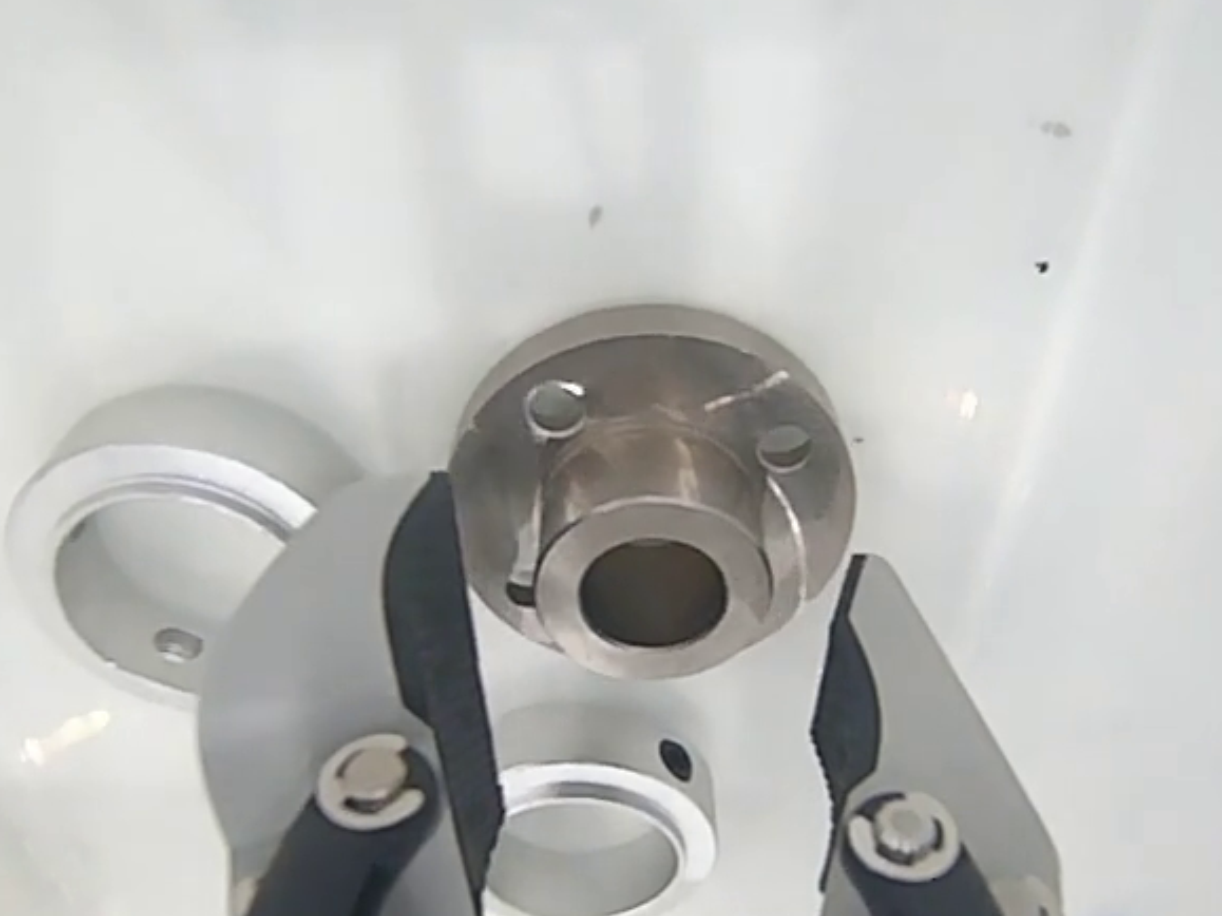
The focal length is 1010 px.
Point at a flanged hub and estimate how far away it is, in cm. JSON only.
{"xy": [651, 505], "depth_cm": 12.0}
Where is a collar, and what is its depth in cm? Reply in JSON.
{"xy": [165, 537], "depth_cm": 14.6}
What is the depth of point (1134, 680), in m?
0.17
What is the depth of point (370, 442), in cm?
13.9
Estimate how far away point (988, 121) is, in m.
0.11
